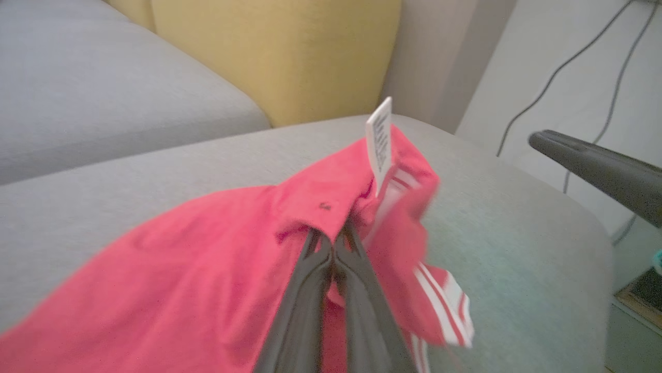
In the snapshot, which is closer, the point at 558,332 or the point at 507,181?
the point at 558,332

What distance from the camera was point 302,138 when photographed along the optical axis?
39.2cm

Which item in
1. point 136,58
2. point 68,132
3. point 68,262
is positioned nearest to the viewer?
point 68,262

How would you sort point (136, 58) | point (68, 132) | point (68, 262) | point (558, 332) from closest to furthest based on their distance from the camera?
point (68, 262) → point (558, 332) → point (68, 132) → point (136, 58)

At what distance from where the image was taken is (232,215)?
0.632 feet

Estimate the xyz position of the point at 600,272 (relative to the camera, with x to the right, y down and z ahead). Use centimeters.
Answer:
(31.3, 8.7, 27.7)

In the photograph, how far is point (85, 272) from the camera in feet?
0.481

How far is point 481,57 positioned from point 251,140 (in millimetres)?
669

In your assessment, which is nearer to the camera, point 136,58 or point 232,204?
point 232,204

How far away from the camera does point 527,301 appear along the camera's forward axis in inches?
8.95

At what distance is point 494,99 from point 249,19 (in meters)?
0.698

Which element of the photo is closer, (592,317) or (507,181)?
(592,317)

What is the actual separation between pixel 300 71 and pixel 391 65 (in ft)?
0.956

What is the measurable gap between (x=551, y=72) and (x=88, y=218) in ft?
3.049

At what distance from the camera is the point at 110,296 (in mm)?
139

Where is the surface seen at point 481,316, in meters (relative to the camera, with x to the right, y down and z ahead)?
(0.123, 0.098, 0.203)

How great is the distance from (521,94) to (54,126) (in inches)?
39.60

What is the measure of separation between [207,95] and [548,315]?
636 millimetres

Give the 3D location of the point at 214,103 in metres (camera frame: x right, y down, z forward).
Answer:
(-0.239, -0.194, 0.514)

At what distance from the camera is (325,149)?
1.201 feet

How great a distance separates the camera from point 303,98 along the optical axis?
568 millimetres

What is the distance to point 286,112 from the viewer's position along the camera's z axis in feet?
1.949

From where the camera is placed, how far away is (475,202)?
336 mm
